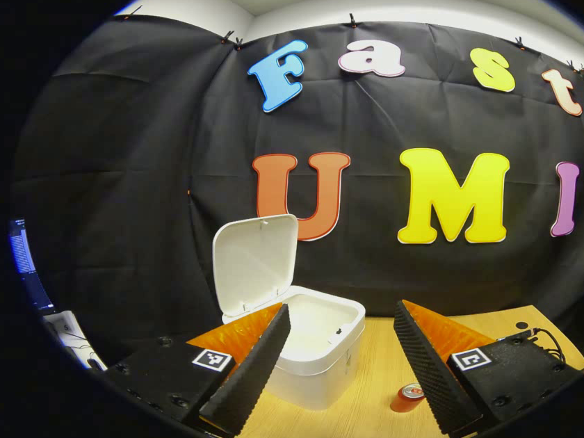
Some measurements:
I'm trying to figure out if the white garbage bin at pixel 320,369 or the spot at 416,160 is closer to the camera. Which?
The white garbage bin at pixel 320,369 is the nearer one.

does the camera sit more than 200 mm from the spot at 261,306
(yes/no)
yes

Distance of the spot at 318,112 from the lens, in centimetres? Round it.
Estimated at 61 cm.

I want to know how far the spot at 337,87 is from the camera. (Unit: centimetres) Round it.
Looks like 58 cm.

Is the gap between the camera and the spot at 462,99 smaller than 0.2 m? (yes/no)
no

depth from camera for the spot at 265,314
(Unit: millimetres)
The camera is 129 mm from the spot at 265,314.

